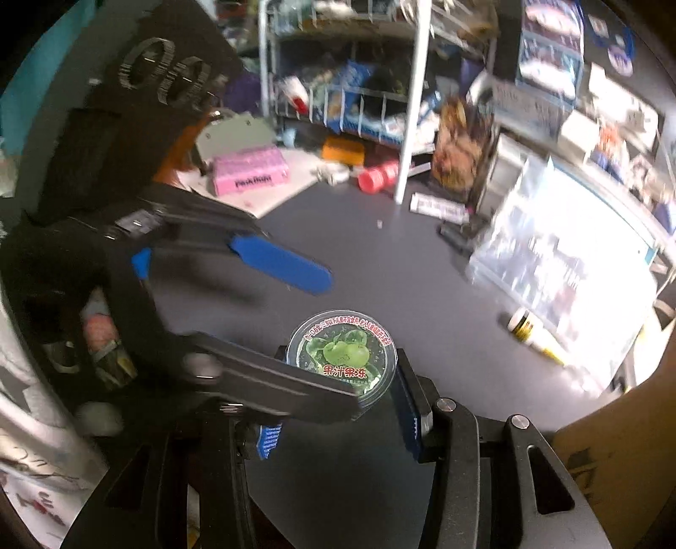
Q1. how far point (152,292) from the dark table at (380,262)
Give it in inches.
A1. 9.7 inches

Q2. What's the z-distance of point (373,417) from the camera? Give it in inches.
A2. 6.5 inches

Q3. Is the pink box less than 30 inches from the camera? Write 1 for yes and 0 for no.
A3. 1

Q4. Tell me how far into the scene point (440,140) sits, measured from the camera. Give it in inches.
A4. 12.6 inches

